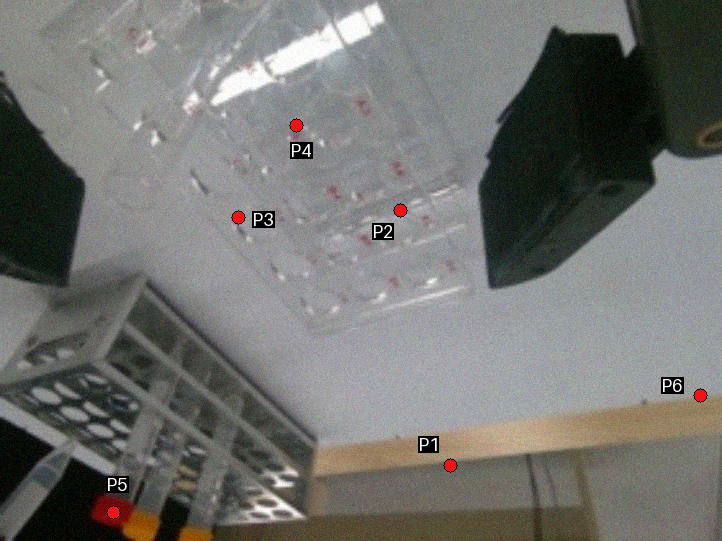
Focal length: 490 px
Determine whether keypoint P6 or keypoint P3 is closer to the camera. keypoint P3
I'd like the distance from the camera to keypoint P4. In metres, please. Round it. 0.15
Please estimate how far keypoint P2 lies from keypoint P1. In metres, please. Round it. 2.14
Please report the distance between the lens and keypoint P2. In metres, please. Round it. 0.18
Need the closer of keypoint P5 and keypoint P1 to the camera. keypoint P5
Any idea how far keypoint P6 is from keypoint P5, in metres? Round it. 0.39
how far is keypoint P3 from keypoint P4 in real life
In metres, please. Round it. 0.05
